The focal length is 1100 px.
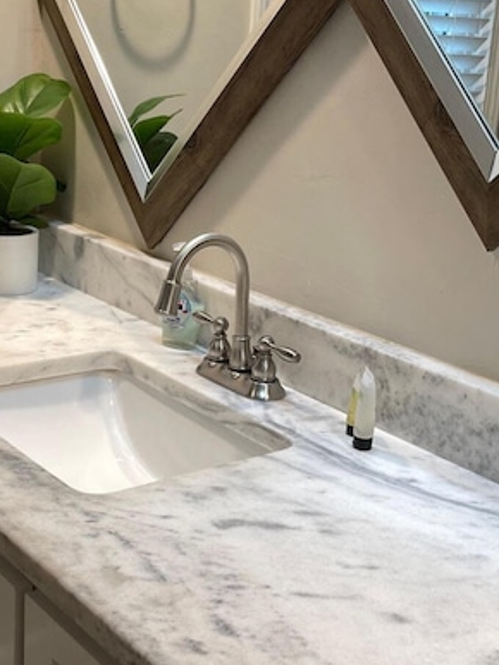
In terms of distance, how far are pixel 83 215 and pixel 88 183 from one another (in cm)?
6

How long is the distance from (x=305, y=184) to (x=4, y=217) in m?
0.64

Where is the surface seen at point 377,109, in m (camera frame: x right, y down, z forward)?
(0.16, -0.28, 1.39)

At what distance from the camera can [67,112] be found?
201 cm

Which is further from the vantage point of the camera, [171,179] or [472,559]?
[171,179]

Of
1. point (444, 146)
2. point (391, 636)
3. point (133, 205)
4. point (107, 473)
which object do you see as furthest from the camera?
point (133, 205)

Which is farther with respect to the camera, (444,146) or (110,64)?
(110,64)

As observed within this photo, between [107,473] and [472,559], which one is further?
[107,473]

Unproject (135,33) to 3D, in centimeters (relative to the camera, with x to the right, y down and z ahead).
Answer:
(-19, -49, 181)

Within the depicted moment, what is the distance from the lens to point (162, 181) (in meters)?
1.78

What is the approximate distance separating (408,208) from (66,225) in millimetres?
843

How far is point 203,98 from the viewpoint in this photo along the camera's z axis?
5.46 ft

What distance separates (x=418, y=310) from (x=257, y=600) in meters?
0.53

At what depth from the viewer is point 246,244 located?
5.36ft

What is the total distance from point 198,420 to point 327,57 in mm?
513

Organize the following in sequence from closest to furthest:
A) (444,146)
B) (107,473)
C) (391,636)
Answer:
(391,636)
(444,146)
(107,473)

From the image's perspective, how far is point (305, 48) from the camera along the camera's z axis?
4.87 feet

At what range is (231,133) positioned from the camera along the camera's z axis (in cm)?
163

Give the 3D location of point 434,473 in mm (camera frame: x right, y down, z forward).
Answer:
(215, 164, 1287)

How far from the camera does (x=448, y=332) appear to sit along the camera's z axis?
134 cm

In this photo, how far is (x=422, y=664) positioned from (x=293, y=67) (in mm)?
889

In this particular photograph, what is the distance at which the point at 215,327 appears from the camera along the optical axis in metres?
1.55

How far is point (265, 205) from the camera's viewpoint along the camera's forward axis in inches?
62.7
